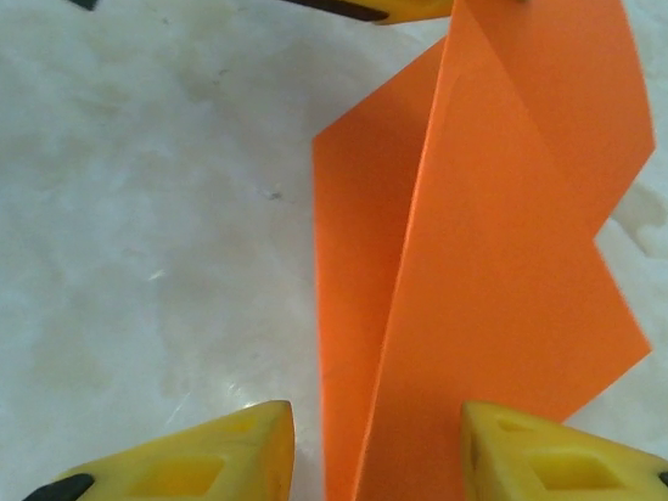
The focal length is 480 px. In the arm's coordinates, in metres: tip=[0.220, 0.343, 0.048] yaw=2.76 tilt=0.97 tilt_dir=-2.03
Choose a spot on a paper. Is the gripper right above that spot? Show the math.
Paper: pixel (497, 252)
Where the gripper would land: (360, 448)
Gap right in the image ≈ 0.023 m
Gap up in the image ≈ 0.033 m
Image right, in the arm's axes = (cos(yaw), sin(yaw)) = (cos(2.76), sin(2.76)) = (-0.928, 0.372)
Image up, in the arm's axes = (-sin(yaw), cos(yaw)) = (-0.372, -0.928)
Move = gap right × image right + gap up × image up = 0.023 × (-0.928, 0.372) + 0.033 × (-0.372, -0.928) = (-0.034, -0.022) m
New position = tip + move = (0.220, 0.343) + (-0.034, -0.022) = (0.186, 0.321) m
Length of the move = √((-0.034)² + (-0.022)²) = 0.040 m
Lined up (within 0.02 m)? 0.040 ≥ 0.02, so no
